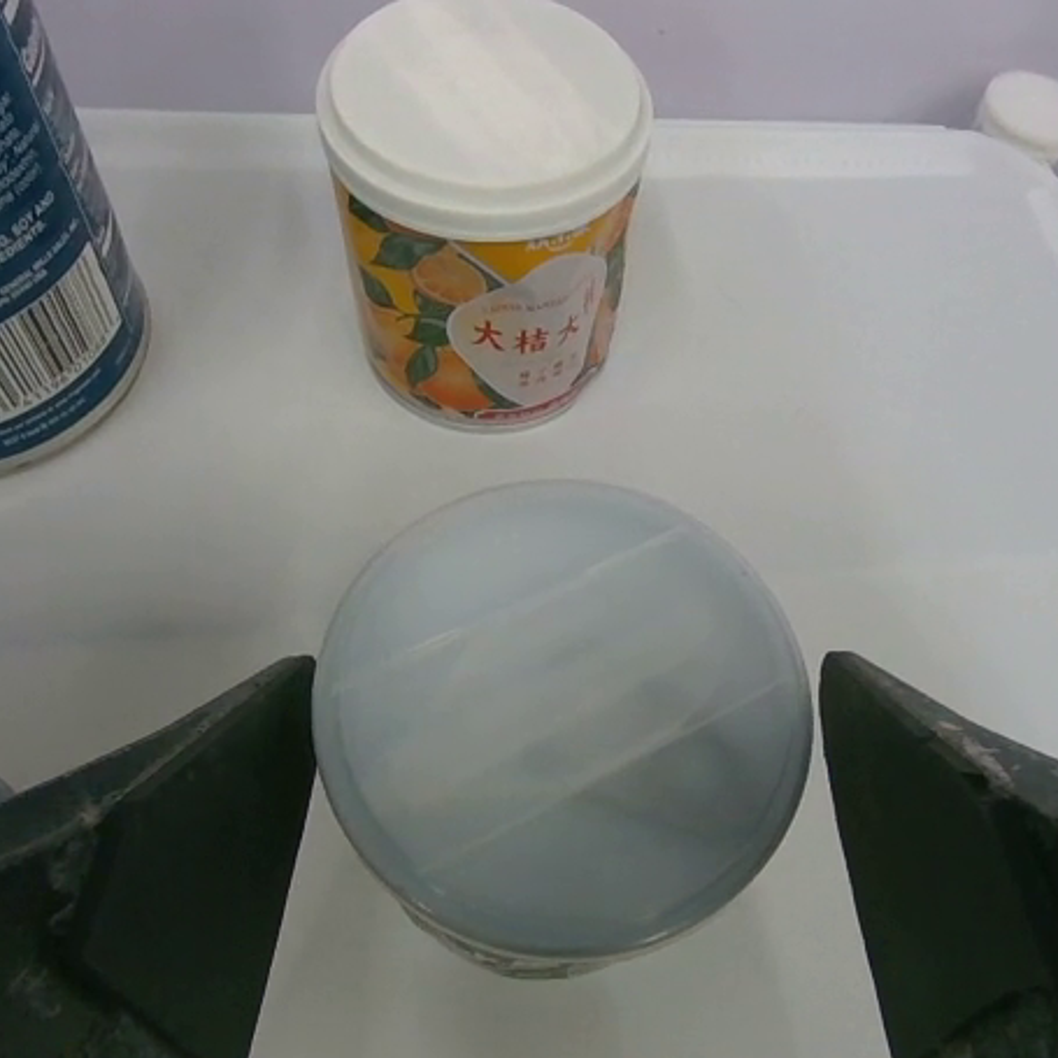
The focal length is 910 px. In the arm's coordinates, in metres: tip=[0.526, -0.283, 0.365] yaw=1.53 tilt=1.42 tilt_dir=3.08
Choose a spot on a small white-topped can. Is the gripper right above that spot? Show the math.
Small white-topped can: pixel (482, 126)
Going straight down, the gripper lands at: (567, 673)
Offset right in the picture ≈ -0.020 m
Offset up in the picture ≈ 0.097 m
Picture right, in the arm's axes = (cos(yaw), sin(yaw)) = (cos(1.53), sin(1.53)) = (0.041, 0.999)
Picture up, in the arm's axes = (-sin(yaw), cos(yaw)) = (-0.999, 0.041)
Move = offset right · picture right + offset up · picture up = -0.020 · (0.041, 0.999) + 0.097 · (-0.999, 0.041) = (-0.098, -0.016) m
New position = tip + move = (0.526, -0.283) + (-0.098, -0.016) = (0.428, -0.299) m
Distance to move = √((-0.098)² + (-0.016)²) = 0.099 m
Lined up (within 0.02 m)? 0.099 ≥ 0.02, so no
